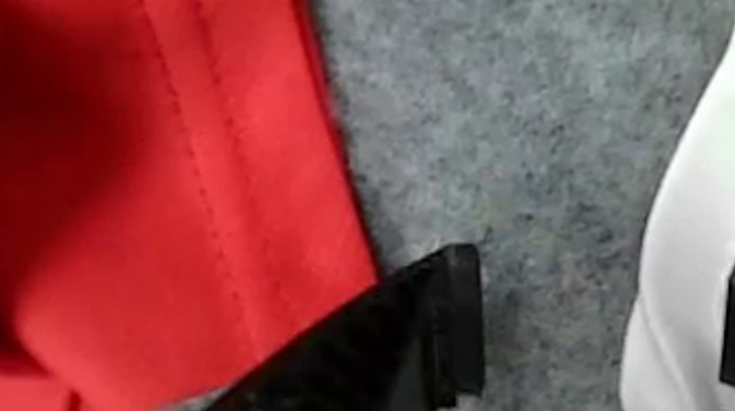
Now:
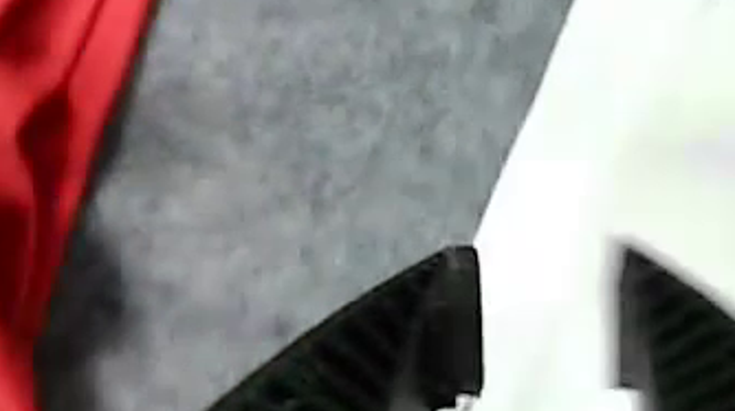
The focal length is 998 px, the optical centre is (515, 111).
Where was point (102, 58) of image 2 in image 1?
out of view
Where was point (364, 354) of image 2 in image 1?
on the gripper
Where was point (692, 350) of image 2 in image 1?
on the gripper
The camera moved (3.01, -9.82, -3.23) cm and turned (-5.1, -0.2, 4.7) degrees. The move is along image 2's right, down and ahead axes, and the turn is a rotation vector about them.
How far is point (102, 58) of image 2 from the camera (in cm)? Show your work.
Match in image 1: out of view, so can't triangulate
Depth ~ 14.9 cm
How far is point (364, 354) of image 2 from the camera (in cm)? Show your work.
Match in image 1: it moves with the camera, so can't triangulate
Depth ~ 10.9 cm
